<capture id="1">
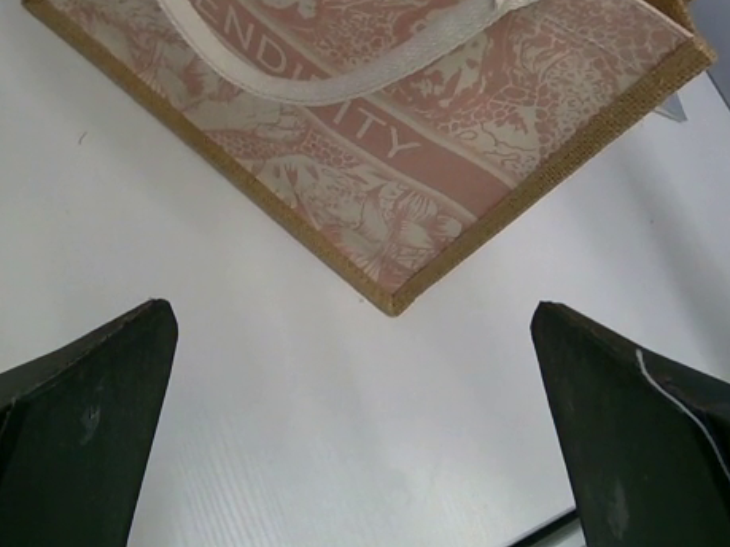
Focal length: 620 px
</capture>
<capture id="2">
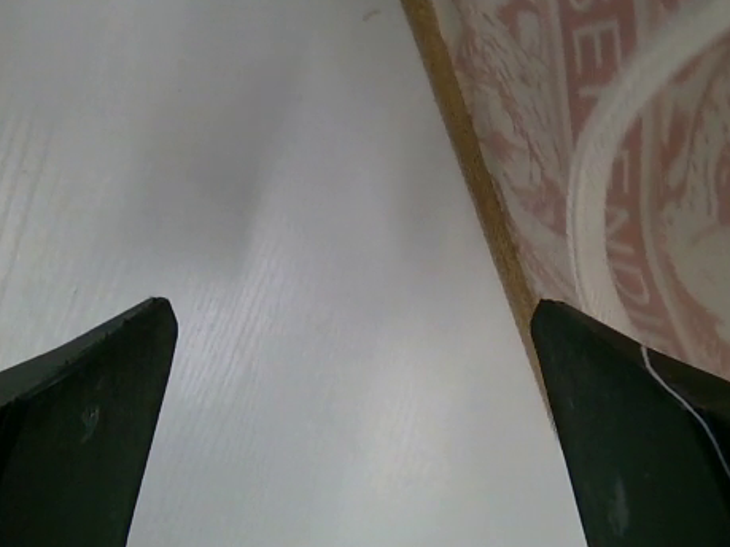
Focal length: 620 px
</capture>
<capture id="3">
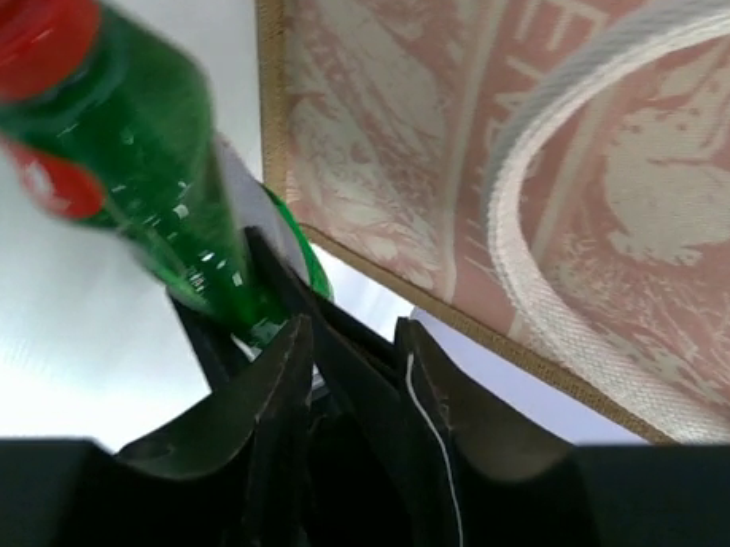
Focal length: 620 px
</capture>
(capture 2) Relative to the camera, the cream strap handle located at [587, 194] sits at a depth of 19.1 cm.
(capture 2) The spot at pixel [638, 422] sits 9.9 cm from the camera.
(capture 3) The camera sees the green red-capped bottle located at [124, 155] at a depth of 13.3 cm.
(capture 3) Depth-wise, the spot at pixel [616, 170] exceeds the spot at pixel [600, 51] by 3.7 cm.
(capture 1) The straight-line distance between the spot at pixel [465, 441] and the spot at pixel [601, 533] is 31.6 cm.
